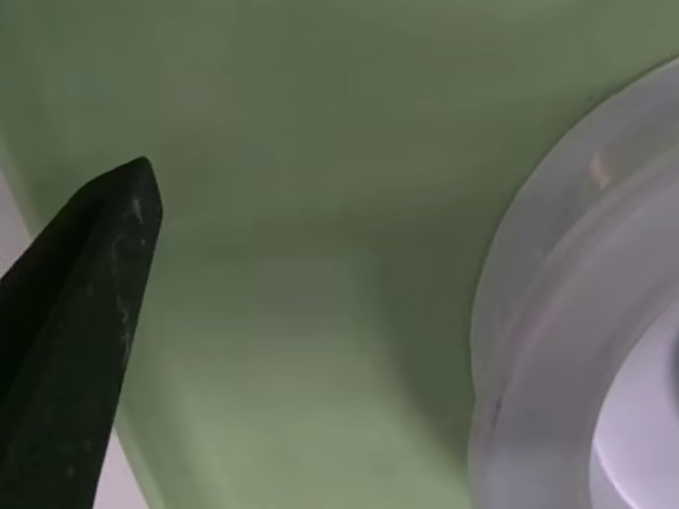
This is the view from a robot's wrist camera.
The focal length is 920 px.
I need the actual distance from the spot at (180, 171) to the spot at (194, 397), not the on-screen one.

0.041 meters.

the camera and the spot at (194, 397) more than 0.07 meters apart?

Yes.

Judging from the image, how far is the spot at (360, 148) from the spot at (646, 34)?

0.045 meters.

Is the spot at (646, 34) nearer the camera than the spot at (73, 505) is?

No.

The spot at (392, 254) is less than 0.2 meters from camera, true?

Yes.

